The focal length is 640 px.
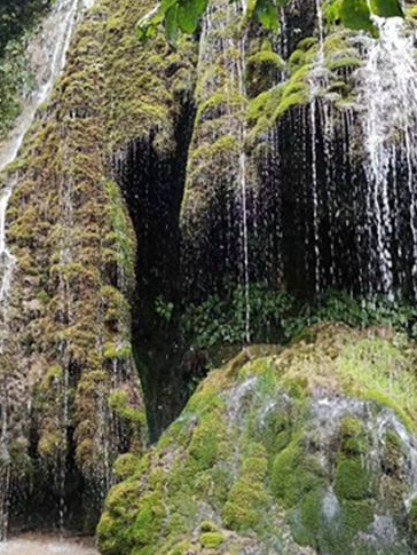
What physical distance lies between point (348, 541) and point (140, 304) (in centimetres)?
457

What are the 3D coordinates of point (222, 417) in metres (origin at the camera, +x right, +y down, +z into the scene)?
(0.13, 1.24, 5.72)

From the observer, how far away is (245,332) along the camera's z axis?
307 inches

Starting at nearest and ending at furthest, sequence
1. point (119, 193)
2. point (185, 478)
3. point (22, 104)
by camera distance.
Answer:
point (185, 478), point (119, 193), point (22, 104)

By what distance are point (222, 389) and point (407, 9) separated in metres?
4.70

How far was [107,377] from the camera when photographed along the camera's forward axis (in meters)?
7.20

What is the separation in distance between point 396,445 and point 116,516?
2.43 m

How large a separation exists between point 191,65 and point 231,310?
354 cm

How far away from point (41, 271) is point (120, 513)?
360 cm

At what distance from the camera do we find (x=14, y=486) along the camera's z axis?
22.3 feet

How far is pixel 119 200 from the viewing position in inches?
326

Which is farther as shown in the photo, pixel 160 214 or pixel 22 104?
pixel 22 104

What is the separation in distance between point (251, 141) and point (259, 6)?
5.39 m

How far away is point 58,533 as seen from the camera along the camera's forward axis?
6.57m

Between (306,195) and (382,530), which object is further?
(306,195)

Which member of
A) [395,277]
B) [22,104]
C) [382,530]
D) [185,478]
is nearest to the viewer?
[382,530]

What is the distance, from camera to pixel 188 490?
17.6 ft

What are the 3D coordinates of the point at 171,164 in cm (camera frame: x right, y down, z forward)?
(-49, -151, 848)

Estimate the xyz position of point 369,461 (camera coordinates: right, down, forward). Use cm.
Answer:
(119, 137, 481)

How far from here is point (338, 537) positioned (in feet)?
15.0

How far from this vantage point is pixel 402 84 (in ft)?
21.6

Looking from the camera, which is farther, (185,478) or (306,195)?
(306,195)

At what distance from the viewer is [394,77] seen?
21.8 ft
